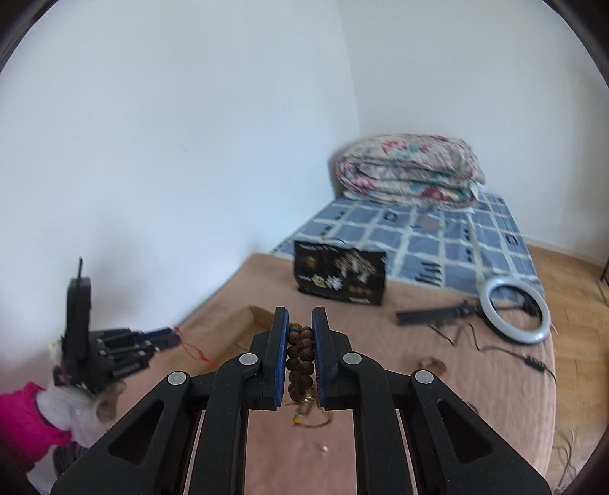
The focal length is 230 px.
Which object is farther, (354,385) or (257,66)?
(257,66)

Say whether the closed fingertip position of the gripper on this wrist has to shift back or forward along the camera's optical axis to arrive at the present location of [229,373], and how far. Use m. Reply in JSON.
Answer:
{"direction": "back", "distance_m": 0.062}

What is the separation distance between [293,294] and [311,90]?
35.86 inches

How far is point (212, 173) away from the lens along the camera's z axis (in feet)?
2.005

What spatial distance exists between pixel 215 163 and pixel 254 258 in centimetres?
34.0

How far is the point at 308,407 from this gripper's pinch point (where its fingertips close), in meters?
0.338

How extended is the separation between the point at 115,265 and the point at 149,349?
35.3 cm

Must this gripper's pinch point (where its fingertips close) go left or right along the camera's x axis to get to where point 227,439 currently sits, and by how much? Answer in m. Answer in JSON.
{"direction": "left", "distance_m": 0.018}

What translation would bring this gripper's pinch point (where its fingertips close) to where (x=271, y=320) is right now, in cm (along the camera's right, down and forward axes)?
(-6.4, 11.2, 38.0)

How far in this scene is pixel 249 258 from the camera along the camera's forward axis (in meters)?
0.791

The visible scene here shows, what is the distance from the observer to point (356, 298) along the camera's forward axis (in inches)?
21.87

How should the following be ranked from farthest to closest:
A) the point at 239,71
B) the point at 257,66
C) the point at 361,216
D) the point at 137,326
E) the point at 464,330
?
the point at 361,216 > the point at 257,66 > the point at 239,71 > the point at 137,326 > the point at 464,330

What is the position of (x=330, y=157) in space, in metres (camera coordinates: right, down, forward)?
(0.164, -0.504, 1.146)

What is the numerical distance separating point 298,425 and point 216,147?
0.703 m

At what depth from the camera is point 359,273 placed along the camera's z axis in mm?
531

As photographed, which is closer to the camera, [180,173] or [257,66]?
[180,173]

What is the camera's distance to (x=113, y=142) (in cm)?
35.0

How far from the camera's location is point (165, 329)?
0.260m

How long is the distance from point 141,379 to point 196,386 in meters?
0.575

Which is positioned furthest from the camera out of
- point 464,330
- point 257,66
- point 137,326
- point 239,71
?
point 257,66

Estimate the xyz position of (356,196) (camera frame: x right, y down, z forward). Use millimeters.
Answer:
(294, -298, 1170)

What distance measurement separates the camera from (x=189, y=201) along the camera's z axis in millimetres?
571

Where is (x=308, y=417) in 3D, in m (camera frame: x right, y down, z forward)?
(0.017, 0.292, 0.344)

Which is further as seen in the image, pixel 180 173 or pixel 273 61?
pixel 273 61

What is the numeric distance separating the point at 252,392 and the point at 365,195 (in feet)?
3.853

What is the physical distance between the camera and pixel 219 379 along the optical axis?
0.207 ft

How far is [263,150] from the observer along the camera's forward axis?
0.757 metres
